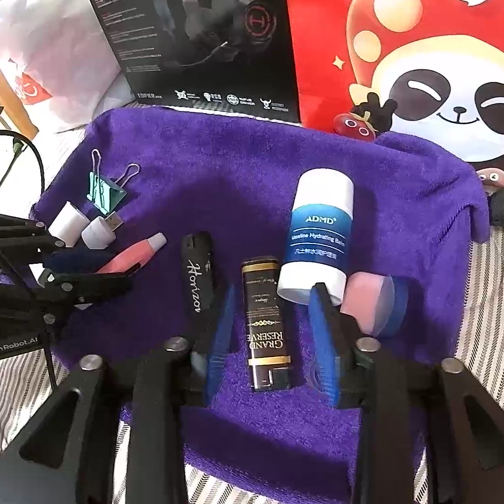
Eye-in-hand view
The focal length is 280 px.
<question>Let me know whether the black-and-gold lighter at column 266, row 319 exceeds 4.5 cm in width.
(A) Yes
(B) No</question>
<answer>(B) No</answer>
<question>Where along the depth axis is the blue-and-white balm stick at column 319, row 232, counting from the camera?
(A) 23.3 cm
(B) 37.1 cm
(C) 14.6 cm</question>
<answer>(C) 14.6 cm</answer>
